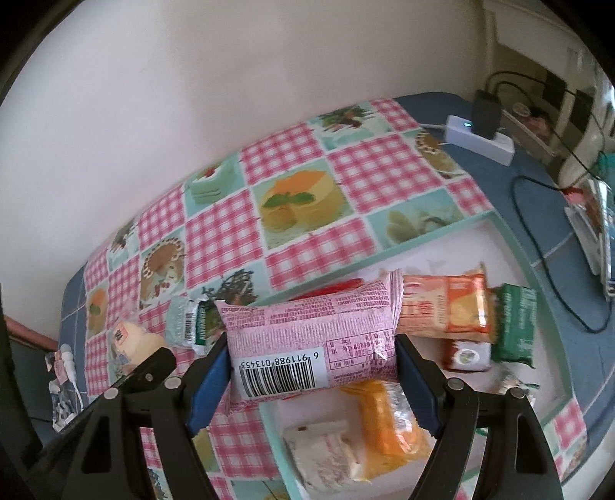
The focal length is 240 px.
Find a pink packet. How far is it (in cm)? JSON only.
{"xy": [293, 348], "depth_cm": 9.7}
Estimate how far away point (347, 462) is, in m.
0.153
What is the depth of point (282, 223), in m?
0.295
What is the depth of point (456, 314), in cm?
15.0
